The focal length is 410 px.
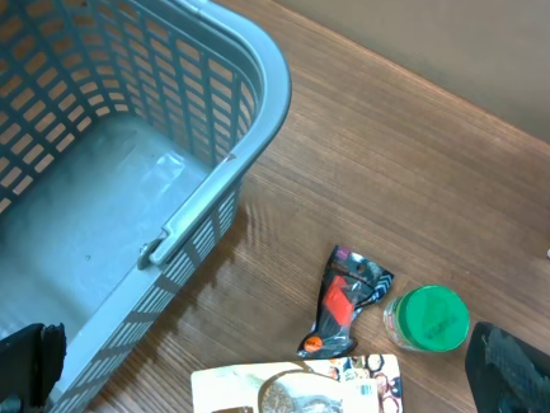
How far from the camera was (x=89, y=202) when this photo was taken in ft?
1.712

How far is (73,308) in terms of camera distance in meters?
0.480

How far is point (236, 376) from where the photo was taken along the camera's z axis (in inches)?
18.49

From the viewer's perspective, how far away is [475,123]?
60.3 centimetres

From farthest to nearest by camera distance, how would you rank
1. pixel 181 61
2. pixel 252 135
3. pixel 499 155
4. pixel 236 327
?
1. pixel 499 155
2. pixel 236 327
3. pixel 181 61
4. pixel 252 135

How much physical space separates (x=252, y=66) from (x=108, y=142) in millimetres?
327

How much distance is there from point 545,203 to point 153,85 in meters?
0.532

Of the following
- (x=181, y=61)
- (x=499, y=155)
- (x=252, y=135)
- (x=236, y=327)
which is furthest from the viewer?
(x=499, y=155)

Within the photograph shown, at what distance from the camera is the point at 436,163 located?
0.580 meters

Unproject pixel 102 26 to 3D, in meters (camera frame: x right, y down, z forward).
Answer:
(-0.177, -0.185, 0.412)

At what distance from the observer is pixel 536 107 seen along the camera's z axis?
57.9 centimetres

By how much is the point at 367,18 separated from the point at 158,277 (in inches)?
20.52

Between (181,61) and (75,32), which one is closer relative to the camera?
(181,61)

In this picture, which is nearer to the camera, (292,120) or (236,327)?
(236,327)

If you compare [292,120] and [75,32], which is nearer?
[75,32]

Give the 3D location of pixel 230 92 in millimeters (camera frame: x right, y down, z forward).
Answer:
(-38, -97, 348)

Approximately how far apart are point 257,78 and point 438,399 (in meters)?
0.417

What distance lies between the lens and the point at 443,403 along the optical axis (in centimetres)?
47.9

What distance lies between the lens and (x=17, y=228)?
19.95 inches

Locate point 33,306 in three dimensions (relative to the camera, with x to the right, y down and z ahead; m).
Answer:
(-0.286, 0.119, 0.478)

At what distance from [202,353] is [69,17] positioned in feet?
1.300

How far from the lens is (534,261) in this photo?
1.768ft

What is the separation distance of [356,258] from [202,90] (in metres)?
0.278
